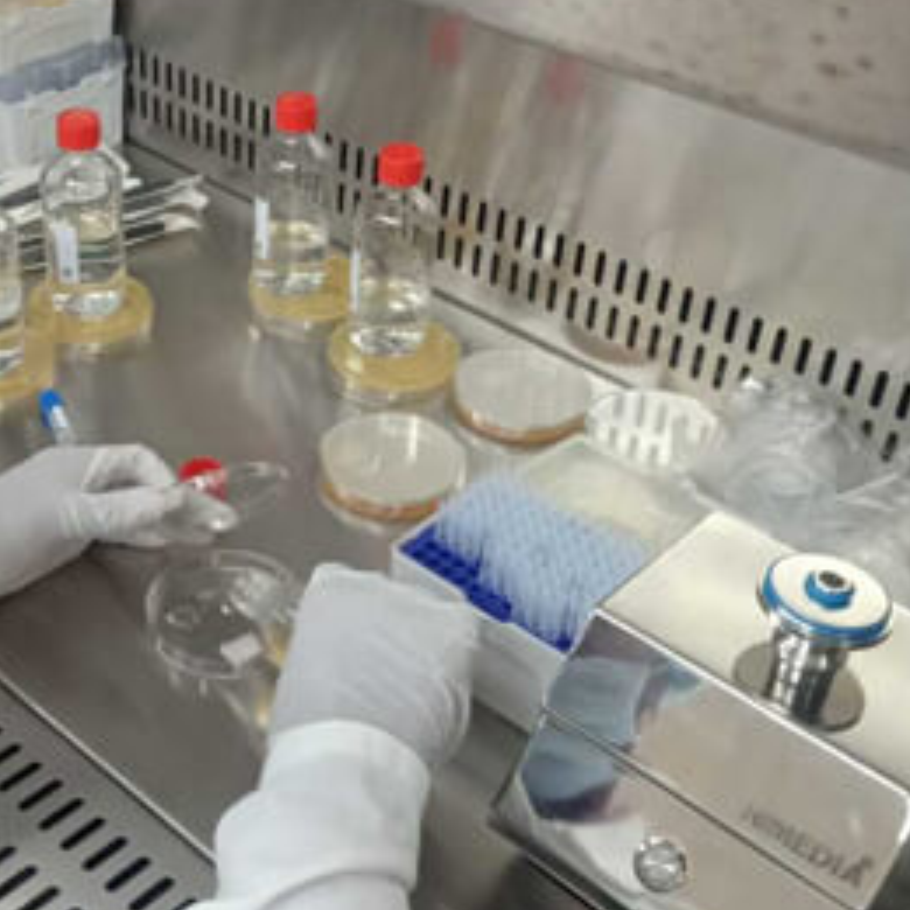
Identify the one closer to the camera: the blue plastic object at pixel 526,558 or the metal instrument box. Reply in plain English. Of the blue plastic object at pixel 526,558 and the metal instrument box, the lower depth value goes to the metal instrument box.
